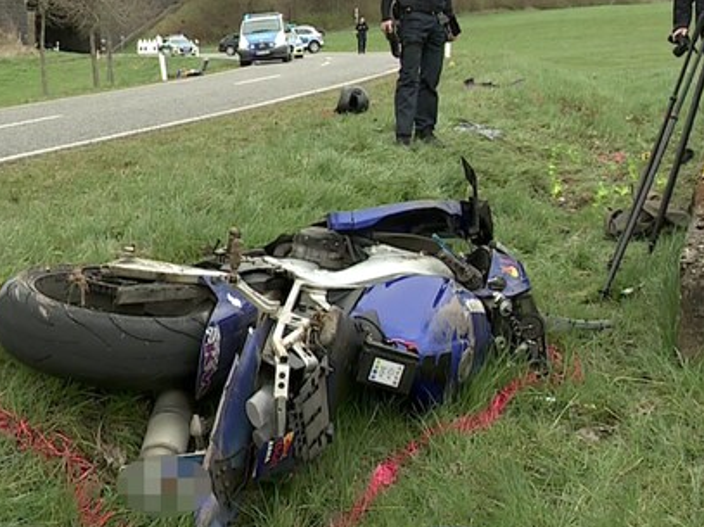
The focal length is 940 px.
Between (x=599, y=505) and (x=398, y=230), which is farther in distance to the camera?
(x=398, y=230)

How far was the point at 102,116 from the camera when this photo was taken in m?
12.4

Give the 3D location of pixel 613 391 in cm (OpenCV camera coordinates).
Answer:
(100, 49, 373)

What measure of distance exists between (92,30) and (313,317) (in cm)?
3016

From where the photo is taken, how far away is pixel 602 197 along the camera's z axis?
736 cm

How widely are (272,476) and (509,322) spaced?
4.63ft

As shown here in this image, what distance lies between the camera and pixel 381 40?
61.2 m

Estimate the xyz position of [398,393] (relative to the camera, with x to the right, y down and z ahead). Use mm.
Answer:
(165, 463, 3414)

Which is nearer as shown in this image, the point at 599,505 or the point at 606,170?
the point at 599,505

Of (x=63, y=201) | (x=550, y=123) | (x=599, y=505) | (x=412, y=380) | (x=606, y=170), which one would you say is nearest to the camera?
(x=599, y=505)

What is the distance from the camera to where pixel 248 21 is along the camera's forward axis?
113 ft

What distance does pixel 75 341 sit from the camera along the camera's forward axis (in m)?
3.25

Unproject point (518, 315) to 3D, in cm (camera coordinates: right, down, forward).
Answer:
(71, 22, 412)

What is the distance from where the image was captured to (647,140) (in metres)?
10.1

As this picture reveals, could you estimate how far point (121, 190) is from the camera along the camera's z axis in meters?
6.04

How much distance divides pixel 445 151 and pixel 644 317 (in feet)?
12.6

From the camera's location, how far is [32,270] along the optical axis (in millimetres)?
3789

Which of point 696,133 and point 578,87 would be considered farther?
point 578,87

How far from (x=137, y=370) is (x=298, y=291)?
0.68 metres

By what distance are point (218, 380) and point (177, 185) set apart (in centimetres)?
304

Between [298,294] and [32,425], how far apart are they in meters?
1.07

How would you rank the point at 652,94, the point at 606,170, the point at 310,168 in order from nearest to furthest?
the point at 310,168, the point at 606,170, the point at 652,94

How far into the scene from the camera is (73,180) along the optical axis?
6619 mm
